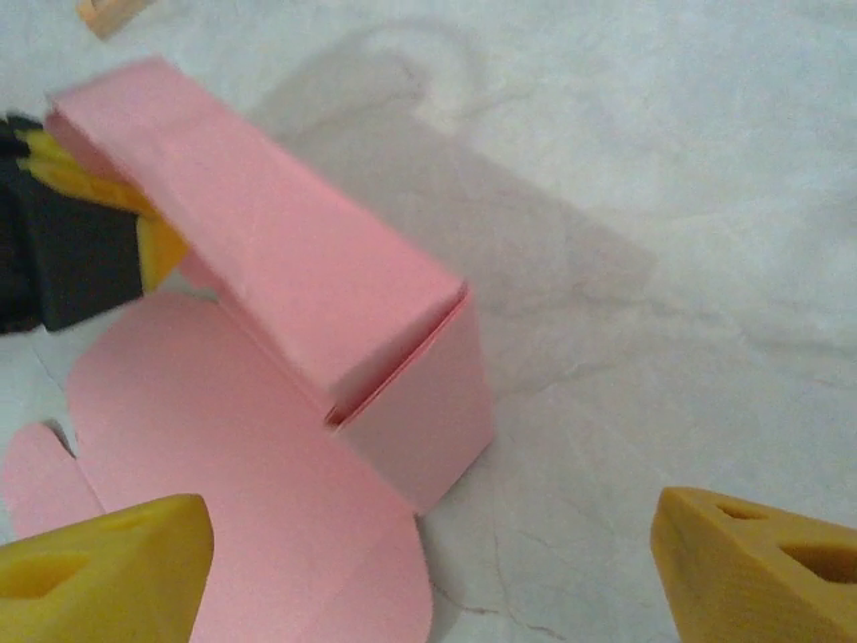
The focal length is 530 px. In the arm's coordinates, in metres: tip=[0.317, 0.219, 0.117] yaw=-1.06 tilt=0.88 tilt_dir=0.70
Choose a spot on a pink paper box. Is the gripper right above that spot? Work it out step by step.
Pink paper box: at (284, 422)
Going straight down, the gripper lands at: (499, 533)
Gap right in the picture ≈ -0.090 m
Gap up in the picture ≈ 0.047 m
Picture right, in the arm's axes = (cos(yaw), sin(yaw)) = (cos(-1.06), sin(-1.06)) = (0.489, -0.872)
Picture up, in the arm's axes = (-sin(yaw), cos(yaw)) = (0.872, 0.489)
Move = gap right · picture right + gap up · picture up = -0.090 · (0.489, -0.872) + 0.047 · (0.872, 0.489) = (-0.003, 0.101) m
Goal = tip + move = (0.317, 0.219) + (-0.003, 0.101) = (0.314, 0.320) m
Length of the move = √((-0.003)² + 0.101²) = 0.101 m
Lined up (within 0.02 m)? 0.101 ≥ 0.02, so no
